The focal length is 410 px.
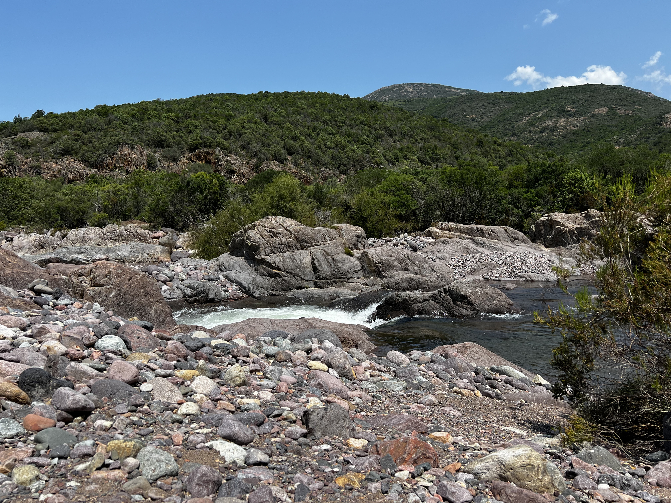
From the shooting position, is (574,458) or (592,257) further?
(592,257)

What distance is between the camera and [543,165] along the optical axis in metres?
38.2

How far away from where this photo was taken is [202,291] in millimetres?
16484

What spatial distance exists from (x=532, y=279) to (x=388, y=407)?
1931cm

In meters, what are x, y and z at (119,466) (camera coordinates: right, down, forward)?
(-1.57, 1.56, 2.95)

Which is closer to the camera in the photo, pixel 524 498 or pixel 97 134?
pixel 524 498

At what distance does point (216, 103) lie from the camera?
64562 millimetres

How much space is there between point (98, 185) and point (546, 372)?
4216cm

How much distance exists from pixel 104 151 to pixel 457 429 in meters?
52.9

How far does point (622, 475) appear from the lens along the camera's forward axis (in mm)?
3486

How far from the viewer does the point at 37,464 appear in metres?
2.85

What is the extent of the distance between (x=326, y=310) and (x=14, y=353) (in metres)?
11.2

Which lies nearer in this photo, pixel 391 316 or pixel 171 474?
pixel 171 474

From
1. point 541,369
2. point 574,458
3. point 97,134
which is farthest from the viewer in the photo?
point 97,134

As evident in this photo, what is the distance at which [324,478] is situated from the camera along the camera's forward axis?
315 cm

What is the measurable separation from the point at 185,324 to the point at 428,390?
9107 millimetres

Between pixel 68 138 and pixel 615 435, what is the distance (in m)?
57.5

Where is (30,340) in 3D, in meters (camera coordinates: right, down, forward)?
(-3.86, 1.13, 5.15)

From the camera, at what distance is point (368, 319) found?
1430 cm

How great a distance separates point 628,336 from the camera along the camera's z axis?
14.7ft

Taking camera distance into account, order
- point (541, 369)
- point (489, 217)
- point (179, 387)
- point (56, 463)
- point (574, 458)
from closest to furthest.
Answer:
1. point (56, 463)
2. point (574, 458)
3. point (179, 387)
4. point (541, 369)
5. point (489, 217)

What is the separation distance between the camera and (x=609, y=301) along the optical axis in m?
4.44

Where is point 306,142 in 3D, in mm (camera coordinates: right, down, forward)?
(-4051, -15276, 57000)
